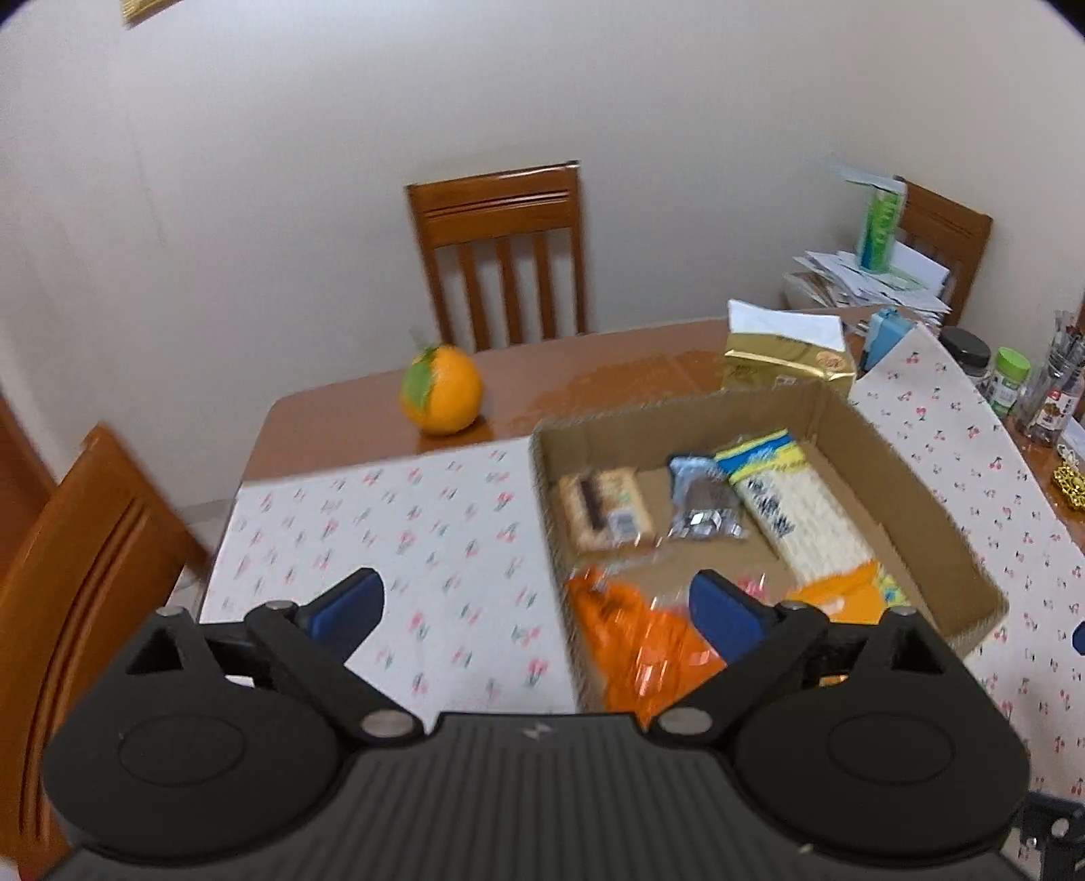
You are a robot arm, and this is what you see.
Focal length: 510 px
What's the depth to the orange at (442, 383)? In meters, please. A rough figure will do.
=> The camera is 0.44 meters from the orange at (442, 383).
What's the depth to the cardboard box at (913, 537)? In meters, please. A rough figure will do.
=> The camera is 0.27 meters from the cardboard box at (913, 537).
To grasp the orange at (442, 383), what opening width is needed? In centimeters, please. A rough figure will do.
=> It measures about 8 centimeters.
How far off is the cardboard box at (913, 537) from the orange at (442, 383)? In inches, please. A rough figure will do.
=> I get 16 inches.
